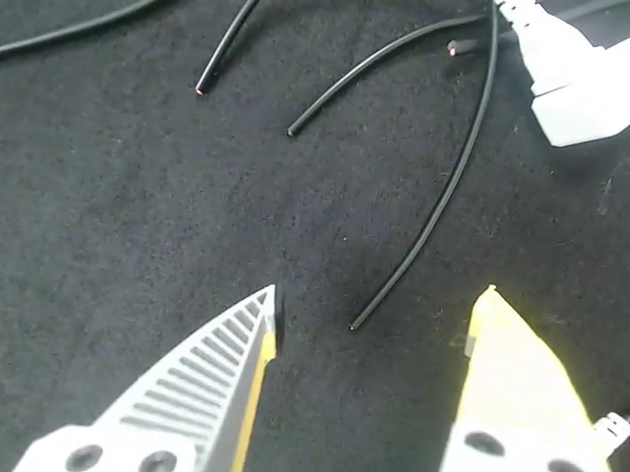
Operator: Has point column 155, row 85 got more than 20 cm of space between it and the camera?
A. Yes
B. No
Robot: B
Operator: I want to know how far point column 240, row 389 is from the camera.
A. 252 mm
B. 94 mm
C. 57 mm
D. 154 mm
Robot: B
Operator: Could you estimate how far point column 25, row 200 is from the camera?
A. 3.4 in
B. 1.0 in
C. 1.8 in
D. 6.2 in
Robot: D
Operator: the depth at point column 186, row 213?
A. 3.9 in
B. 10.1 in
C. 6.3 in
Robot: C
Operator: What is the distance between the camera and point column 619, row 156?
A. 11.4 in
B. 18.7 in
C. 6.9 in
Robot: C
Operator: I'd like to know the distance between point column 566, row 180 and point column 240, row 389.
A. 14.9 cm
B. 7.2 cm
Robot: A
